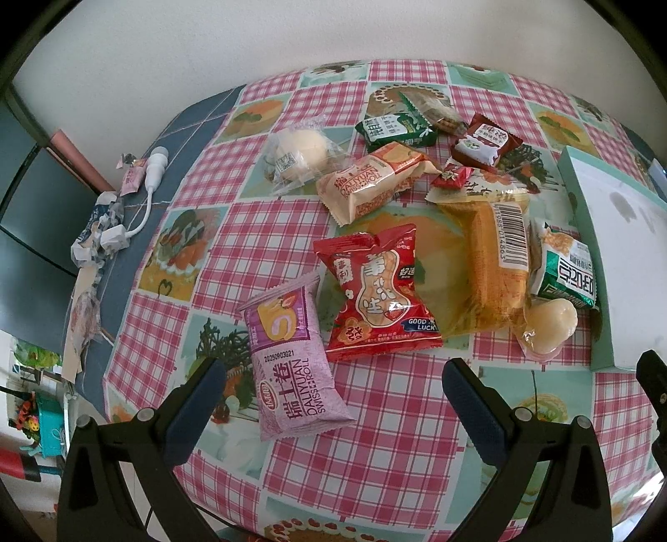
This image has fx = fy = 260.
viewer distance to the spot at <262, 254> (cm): 22
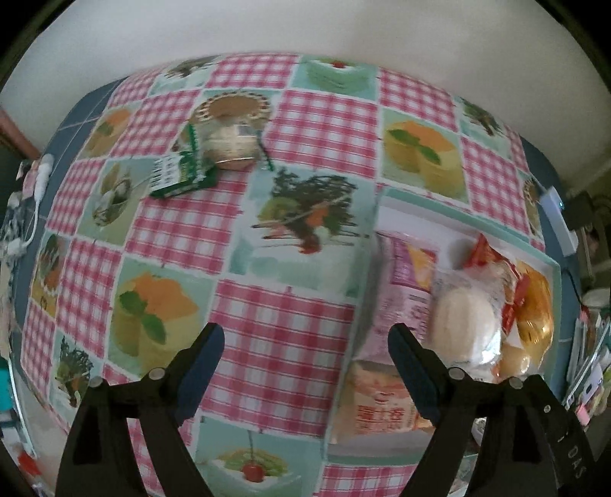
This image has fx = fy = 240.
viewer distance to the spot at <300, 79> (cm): 25
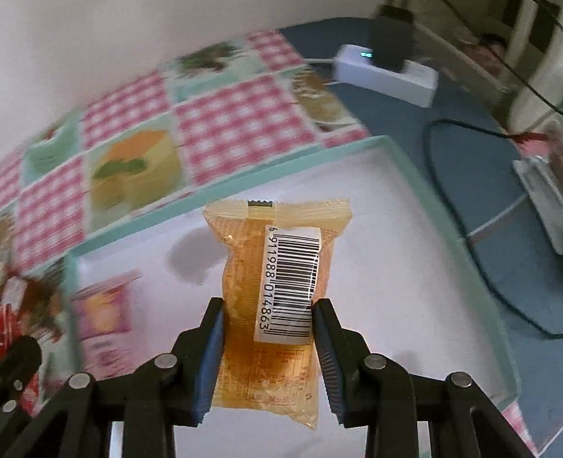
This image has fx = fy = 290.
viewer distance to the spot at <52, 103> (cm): 31
